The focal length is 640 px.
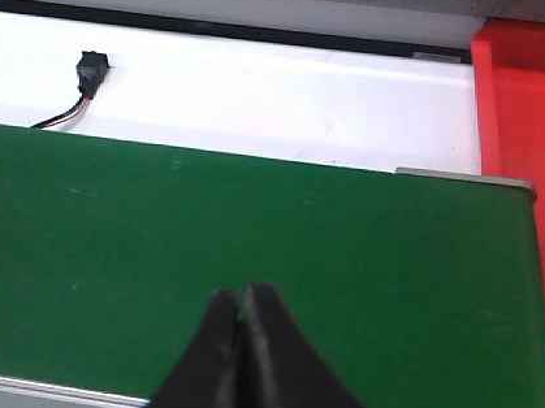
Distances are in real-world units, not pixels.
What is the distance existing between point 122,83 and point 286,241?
0.23 m

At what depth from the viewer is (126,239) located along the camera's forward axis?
1.131ft

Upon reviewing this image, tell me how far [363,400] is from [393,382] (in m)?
0.02

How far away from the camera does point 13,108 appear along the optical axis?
1.573 feet

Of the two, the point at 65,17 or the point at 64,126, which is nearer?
the point at 64,126

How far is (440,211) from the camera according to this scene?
362mm

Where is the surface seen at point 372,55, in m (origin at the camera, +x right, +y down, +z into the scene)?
(0.082, -0.123, 0.527)

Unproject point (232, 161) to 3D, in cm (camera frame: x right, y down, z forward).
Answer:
(-2.4, -2.5, 37.4)

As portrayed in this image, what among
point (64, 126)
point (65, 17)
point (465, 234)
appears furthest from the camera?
point (65, 17)

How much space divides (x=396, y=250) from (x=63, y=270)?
0.18m

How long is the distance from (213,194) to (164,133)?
12.9cm

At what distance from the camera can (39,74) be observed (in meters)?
0.50

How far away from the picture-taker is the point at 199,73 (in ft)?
1.67

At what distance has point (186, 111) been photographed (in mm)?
486

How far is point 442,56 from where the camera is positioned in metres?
0.53

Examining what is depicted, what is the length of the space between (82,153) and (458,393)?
0.24m

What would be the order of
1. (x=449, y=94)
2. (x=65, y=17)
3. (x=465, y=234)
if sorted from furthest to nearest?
1. (x=65, y=17)
2. (x=449, y=94)
3. (x=465, y=234)

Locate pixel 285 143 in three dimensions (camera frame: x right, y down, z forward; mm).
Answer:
(10, -45, 471)

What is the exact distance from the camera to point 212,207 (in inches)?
14.08

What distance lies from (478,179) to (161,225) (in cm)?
18.1

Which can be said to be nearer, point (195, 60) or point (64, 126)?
point (64, 126)

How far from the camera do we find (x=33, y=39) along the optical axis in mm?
522
